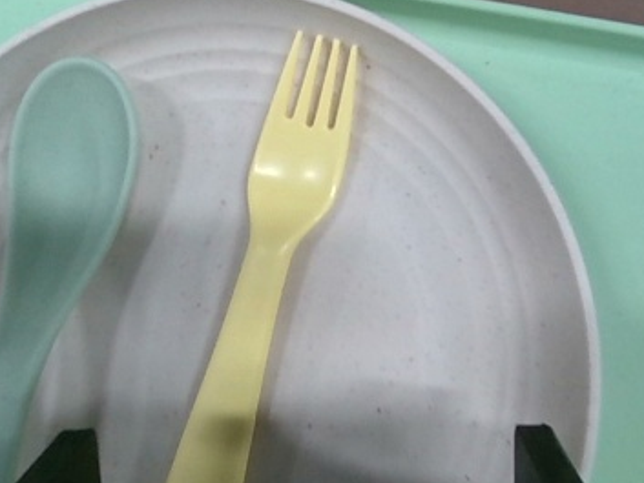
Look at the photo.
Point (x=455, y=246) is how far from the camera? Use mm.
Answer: 191 mm.
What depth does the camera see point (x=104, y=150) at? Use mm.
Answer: 191 mm.
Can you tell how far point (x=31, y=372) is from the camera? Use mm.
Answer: 179 mm.
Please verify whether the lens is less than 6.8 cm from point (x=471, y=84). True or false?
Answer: False.
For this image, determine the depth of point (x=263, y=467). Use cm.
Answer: 19.7 cm.
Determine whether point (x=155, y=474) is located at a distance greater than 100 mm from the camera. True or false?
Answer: True.
